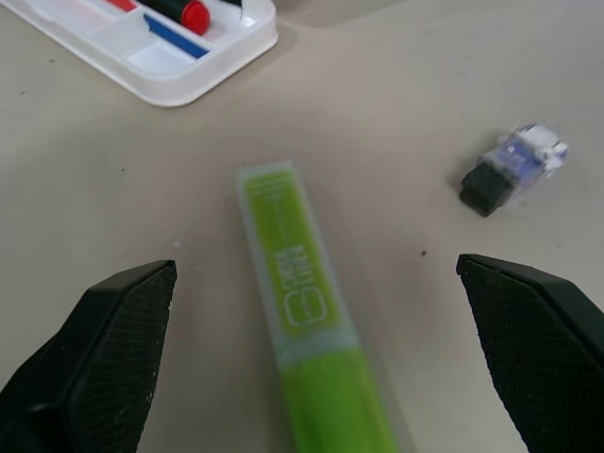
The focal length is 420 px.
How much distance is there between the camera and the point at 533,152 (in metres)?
0.163

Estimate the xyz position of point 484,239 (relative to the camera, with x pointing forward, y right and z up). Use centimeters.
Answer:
(15.9, 6.9, -0.5)

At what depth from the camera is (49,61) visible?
219 mm

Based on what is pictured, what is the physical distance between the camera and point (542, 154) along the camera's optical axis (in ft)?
0.535

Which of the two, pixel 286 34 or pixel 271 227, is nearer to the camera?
pixel 271 227

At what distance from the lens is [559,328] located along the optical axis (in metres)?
0.067

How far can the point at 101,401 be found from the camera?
60 mm

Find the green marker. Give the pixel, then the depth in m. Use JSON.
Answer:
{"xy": [310, 320], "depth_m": 0.128}

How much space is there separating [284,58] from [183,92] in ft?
0.190

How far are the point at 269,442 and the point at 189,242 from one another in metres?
0.074

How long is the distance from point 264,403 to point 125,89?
16.7 centimetres

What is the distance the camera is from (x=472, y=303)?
3.85 inches

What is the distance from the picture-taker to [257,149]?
182mm

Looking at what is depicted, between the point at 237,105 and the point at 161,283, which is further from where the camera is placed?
the point at 237,105

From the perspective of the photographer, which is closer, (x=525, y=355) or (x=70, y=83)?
(x=525, y=355)

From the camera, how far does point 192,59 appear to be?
0.217 m

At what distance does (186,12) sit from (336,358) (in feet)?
0.640

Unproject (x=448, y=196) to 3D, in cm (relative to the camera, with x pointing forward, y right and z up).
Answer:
(16.9, 5.8, 1.2)
